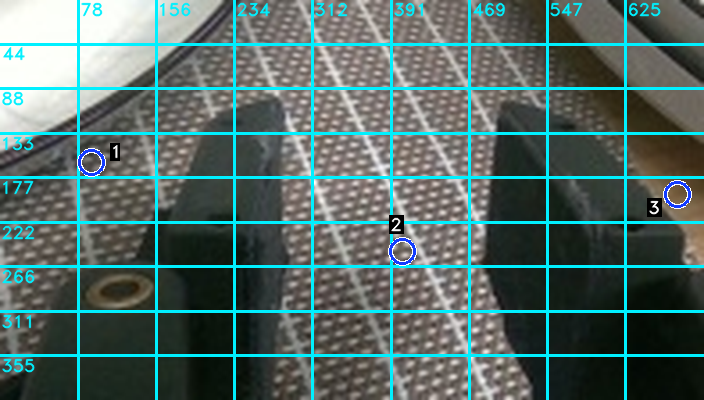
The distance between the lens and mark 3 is 6.0 inches.
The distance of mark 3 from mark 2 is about 2.3 inches.
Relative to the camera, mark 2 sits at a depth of 5.1 inches.
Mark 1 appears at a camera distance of 4.9 inches.
